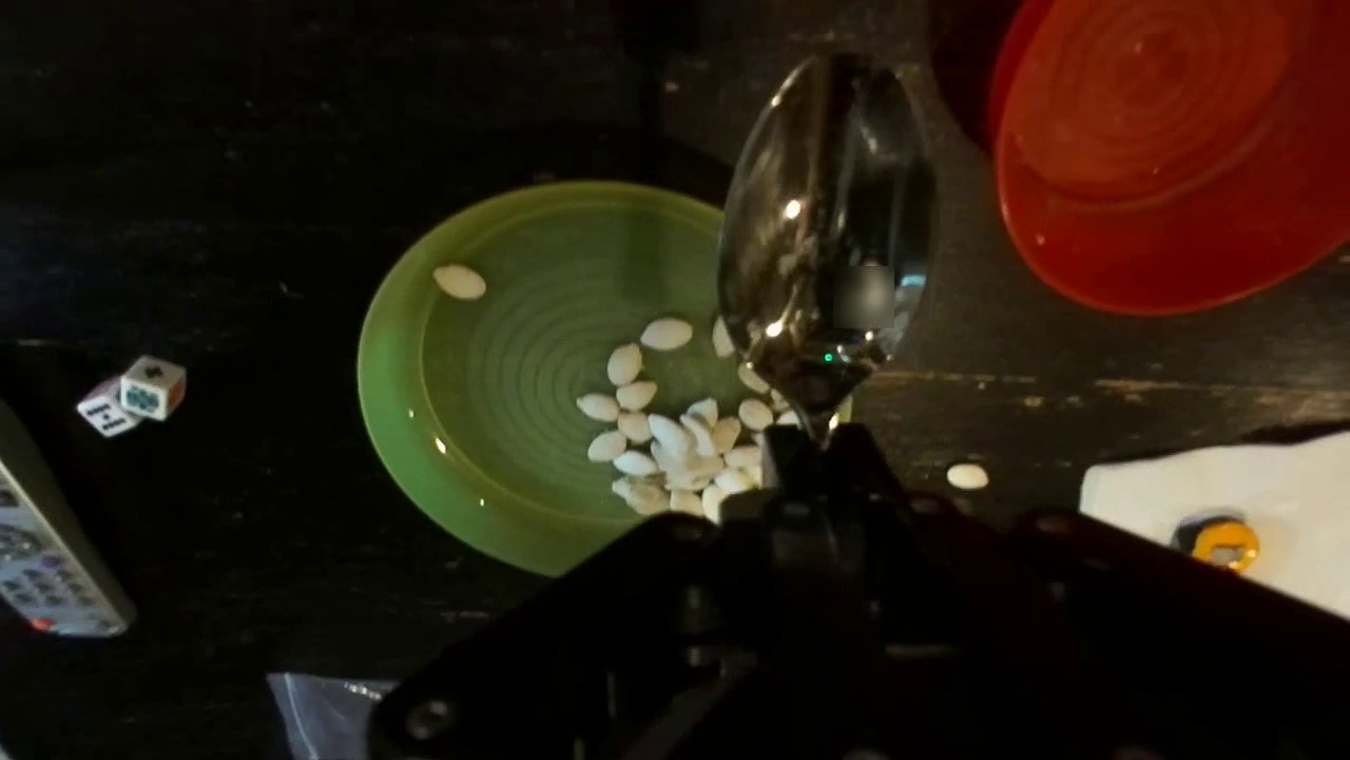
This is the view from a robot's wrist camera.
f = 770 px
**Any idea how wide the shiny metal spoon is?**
4 cm

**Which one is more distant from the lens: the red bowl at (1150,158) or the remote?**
The remote

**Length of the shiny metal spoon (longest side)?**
7 cm

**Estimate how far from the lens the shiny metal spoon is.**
15 cm

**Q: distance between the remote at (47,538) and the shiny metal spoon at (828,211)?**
38 cm

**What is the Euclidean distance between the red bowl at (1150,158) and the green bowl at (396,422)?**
28 cm

